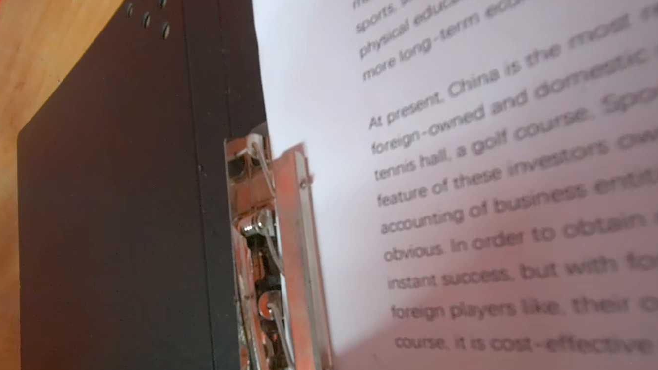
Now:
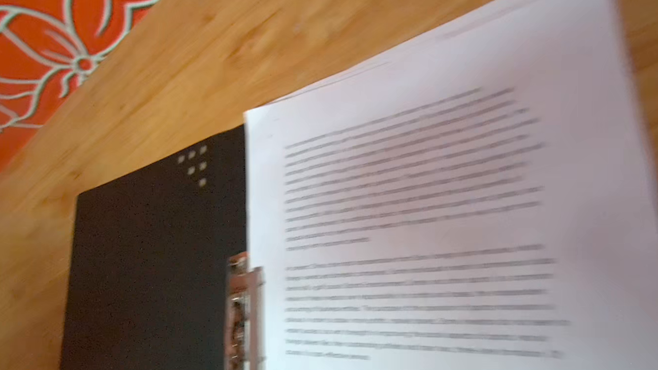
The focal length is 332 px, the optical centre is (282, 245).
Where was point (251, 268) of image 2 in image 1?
[277, 154]
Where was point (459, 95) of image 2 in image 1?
out of view
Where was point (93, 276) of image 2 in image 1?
[45, 222]
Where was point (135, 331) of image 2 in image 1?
[96, 299]
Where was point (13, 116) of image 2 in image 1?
out of view
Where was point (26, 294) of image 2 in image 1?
out of view
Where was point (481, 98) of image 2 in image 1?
out of view
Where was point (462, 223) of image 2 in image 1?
out of view
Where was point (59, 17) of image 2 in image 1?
out of view
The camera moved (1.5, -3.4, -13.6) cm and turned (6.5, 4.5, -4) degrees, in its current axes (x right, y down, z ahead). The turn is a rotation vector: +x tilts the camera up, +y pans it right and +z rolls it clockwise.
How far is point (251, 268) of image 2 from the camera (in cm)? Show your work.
Same point in image 1: (277, 154)
Lens distortion: small, but non-square pixels can throw off triangulation
Depth by eye: about 24.6 cm
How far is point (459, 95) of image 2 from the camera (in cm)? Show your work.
Same point in image 1: out of view, so can't triangulate
Depth by eye: about 18.7 cm
